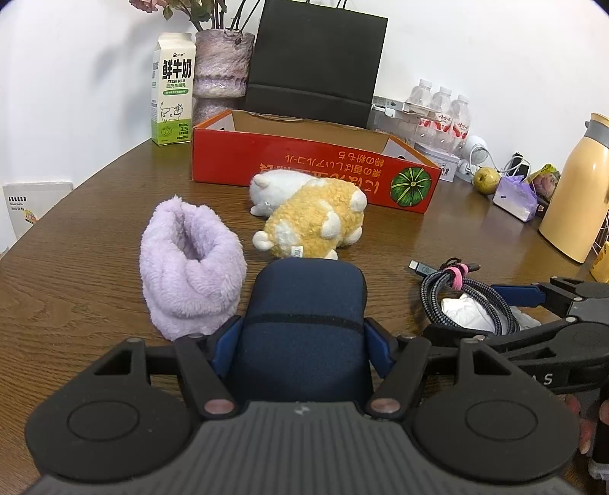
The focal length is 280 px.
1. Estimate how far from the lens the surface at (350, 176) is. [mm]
343 millimetres, roughly.
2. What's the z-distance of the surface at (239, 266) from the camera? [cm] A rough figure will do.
15 centimetres or so.
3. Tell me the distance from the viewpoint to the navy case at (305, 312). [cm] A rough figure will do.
14 centimetres, roughly.
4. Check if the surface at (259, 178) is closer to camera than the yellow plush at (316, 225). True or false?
false
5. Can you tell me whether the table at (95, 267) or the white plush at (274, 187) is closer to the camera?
The table is closest.
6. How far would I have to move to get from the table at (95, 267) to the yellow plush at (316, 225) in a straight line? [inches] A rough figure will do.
Best guess: 7 inches.
